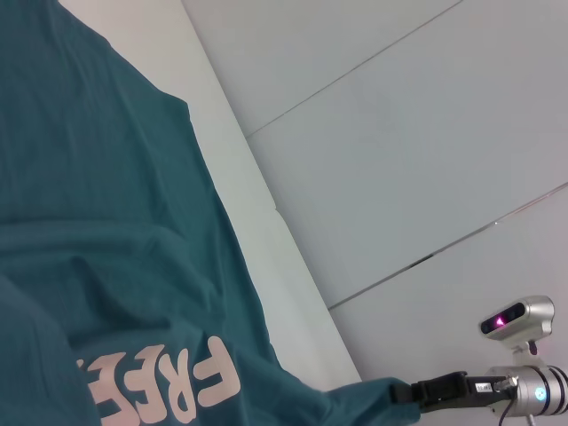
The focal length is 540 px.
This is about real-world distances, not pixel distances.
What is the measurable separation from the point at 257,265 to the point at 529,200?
0.482m

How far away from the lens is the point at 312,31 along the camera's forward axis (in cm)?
108.8

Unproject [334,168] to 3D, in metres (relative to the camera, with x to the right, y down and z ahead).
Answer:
(0.105, -0.091, 1.020)

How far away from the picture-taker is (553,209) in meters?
0.877

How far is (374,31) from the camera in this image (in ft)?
3.417

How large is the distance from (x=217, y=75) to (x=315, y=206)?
1.206ft

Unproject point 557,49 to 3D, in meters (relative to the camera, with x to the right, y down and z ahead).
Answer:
(0.470, -0.282, 0.919)

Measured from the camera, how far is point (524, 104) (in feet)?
3.018

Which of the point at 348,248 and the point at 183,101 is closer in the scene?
the point at 183,101

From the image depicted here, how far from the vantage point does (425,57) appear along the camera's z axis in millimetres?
998

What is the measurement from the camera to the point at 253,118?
110.0 cm

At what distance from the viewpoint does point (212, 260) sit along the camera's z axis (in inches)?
21.69

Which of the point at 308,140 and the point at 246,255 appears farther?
the point at 308,140

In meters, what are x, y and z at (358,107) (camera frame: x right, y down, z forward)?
(0.151, -0.206, 1.026)

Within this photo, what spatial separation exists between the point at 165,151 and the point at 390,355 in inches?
21.39

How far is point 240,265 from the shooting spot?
60.6 cm

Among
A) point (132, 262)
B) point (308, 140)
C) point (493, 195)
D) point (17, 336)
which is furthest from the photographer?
point (308, 140)

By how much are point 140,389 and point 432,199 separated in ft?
2.328

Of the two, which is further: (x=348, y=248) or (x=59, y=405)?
(x=348, y=248)

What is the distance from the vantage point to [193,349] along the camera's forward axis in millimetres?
406

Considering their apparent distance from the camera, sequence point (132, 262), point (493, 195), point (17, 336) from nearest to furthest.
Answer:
point (17, 336)
point (132, 262)
point (493, 195)

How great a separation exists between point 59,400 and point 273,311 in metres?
0.429

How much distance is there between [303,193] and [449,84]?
1.070 ft
